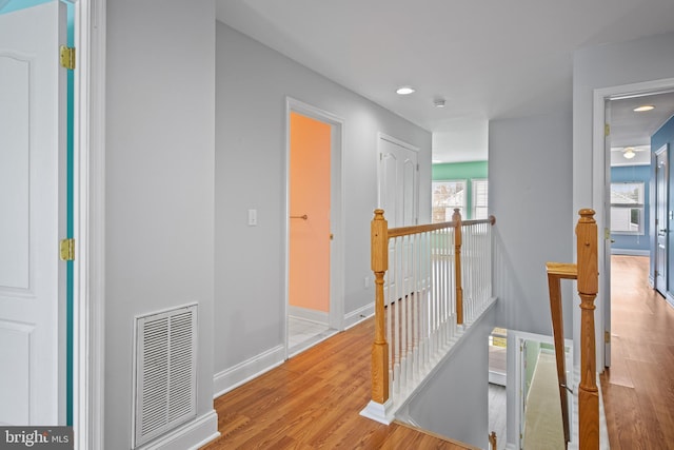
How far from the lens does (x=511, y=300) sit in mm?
4820

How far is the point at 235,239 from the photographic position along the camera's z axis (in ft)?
8.21

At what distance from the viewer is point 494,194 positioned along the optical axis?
5047mm

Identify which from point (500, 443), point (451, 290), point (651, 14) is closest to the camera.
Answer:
point (651, 14)

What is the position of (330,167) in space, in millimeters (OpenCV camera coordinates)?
(-72, -609, 3768)

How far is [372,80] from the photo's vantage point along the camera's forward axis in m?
3.50

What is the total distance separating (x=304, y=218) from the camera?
13.3 feet

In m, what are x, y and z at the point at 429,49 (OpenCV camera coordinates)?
(0.73, -1.39, 2.83)

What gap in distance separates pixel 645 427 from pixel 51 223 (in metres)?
3.27

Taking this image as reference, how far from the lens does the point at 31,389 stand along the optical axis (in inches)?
59.9

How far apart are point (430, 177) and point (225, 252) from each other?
4.05 metres

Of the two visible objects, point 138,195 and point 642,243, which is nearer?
point 138,195

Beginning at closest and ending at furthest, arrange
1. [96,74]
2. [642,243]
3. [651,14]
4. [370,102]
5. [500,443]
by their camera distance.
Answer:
[96,74], [651,14], [370,102], [500,443], [642,243]

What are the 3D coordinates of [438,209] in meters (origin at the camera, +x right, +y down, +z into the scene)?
(2.78, -0.43, 9.80)

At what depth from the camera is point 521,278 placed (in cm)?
480

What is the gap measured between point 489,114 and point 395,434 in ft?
13.6

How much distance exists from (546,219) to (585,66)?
2334 mm

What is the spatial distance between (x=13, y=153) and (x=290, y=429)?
1.90 m

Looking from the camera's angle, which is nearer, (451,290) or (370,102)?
(451,290)

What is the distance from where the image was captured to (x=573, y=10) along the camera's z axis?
2.29 m

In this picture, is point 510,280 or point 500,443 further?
point 500,443

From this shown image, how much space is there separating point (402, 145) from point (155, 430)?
13.5 feet

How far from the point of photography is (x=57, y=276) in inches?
57.7
